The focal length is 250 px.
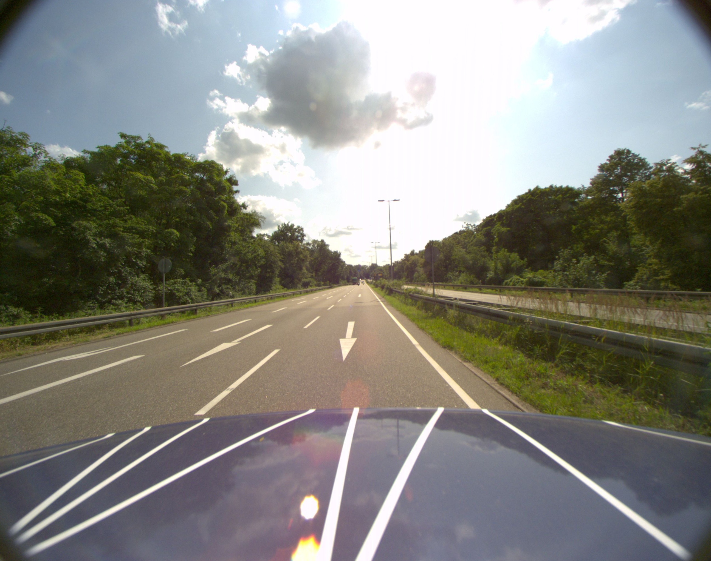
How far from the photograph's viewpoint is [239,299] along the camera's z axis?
21746 mm

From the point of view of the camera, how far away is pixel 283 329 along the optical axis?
963 cm

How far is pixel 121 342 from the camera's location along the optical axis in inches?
344

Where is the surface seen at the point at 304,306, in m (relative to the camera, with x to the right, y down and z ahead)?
(-4.04, 1.76, 19.05)

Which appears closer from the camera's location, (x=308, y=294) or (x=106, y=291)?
(x=106, y=291)

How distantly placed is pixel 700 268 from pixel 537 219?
1096 inches

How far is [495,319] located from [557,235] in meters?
46.3

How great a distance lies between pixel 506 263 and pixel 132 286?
3635 cm

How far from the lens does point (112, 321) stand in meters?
9.38

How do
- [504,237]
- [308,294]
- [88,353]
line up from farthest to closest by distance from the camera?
[504,237]
[308,294]
[88,353]

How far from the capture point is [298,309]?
1667 centimetres

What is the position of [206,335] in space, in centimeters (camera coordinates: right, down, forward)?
(-544, 190, 903)

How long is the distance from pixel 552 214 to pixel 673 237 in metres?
26.0

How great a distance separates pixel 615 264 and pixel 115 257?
4661cm

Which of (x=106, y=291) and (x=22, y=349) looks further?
(x=106, y=291)

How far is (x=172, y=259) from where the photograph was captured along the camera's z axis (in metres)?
20.2

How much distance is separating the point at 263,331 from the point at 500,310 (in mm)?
7939

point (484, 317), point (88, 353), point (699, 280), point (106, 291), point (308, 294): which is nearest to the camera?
point (484, 317)

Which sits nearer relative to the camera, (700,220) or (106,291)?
(106,291)

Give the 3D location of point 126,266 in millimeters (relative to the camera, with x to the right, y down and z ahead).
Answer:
(-13445, -983, 14573)

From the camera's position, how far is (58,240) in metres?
13.3

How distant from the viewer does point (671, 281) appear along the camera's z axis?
21.0m

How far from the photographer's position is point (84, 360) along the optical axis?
6.55m
